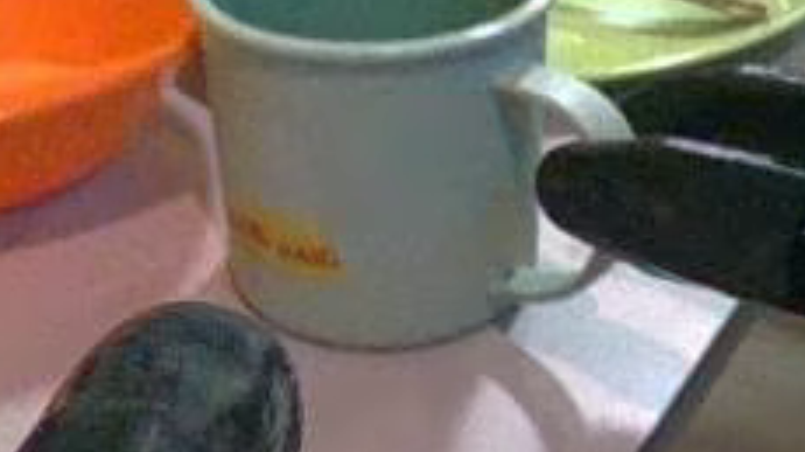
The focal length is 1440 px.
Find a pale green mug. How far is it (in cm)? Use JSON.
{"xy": [379, 85], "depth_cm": 28.2}
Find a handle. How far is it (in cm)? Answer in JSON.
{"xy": [551, 89], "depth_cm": 28.7}
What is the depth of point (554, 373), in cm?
31.0
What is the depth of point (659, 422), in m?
0.296
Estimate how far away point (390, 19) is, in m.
0.348
